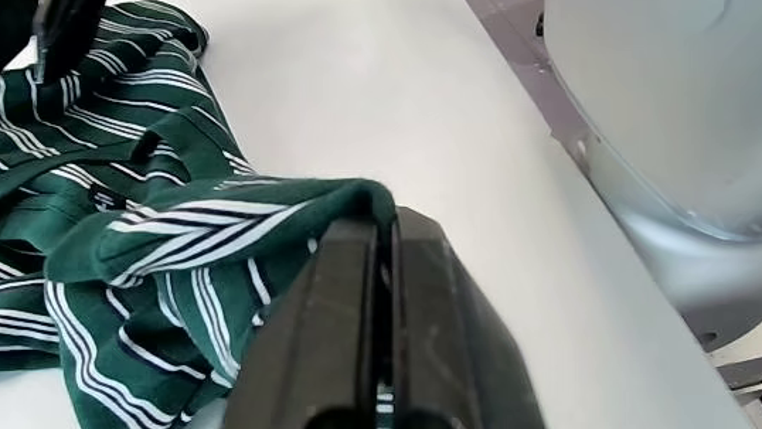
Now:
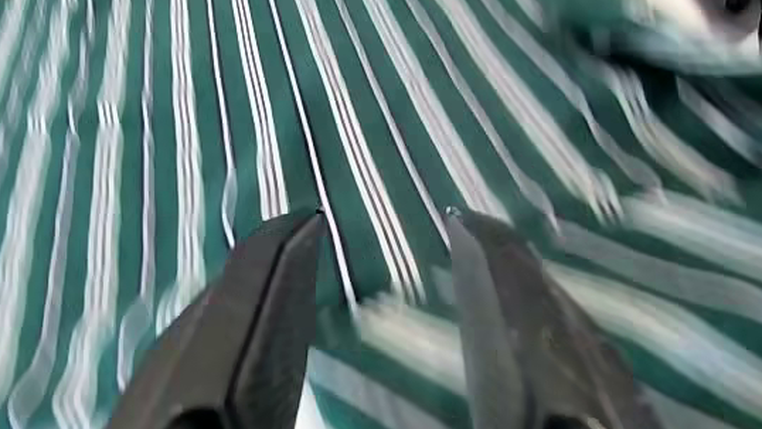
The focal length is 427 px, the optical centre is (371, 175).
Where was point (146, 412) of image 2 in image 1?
on the gripper
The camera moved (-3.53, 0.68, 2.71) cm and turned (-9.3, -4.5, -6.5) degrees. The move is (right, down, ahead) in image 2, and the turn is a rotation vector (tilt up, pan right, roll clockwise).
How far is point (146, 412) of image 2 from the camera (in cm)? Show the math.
In image 1: it moves with the camera, so can't triangulate
Estimated depth: about 5.3 cm
